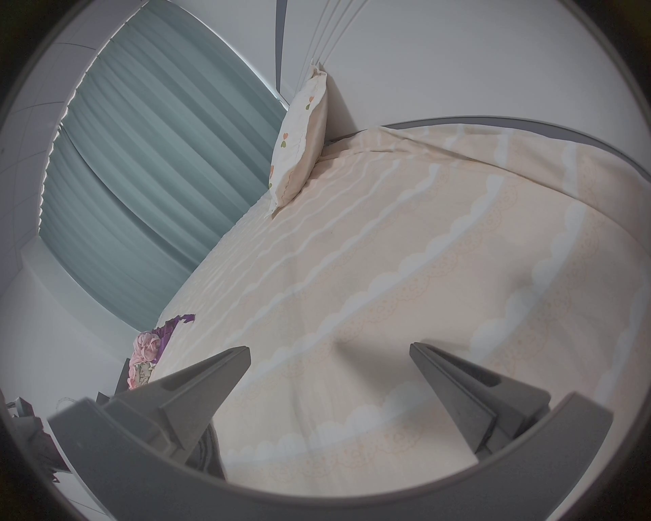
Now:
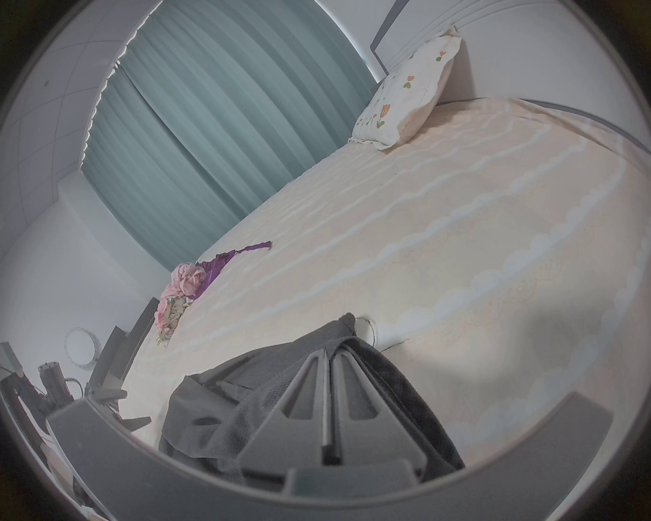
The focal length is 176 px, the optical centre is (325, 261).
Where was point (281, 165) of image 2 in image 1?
[219, 213]
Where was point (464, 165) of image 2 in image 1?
[294, 246]
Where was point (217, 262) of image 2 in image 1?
[167, 329]
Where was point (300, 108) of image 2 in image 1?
[227, 156]
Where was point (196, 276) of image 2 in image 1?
[153, 343]
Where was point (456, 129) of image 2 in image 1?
[324, 182]
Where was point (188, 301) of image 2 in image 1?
[152, 365]
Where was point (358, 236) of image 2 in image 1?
[222, 325]
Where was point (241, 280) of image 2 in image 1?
[178, 350]
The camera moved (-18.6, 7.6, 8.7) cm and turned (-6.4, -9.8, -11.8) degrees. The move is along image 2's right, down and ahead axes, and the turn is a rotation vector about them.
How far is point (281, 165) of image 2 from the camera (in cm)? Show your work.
In image 1: (219, 213)
Lens distortion: too large to triangulate
Depth by eye ≈ 130.2 cm
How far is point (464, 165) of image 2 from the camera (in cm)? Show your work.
In image 1: (294, 246)
Lens distortion: too large to triangulate
Depth by eye ≈ 18.6 cm
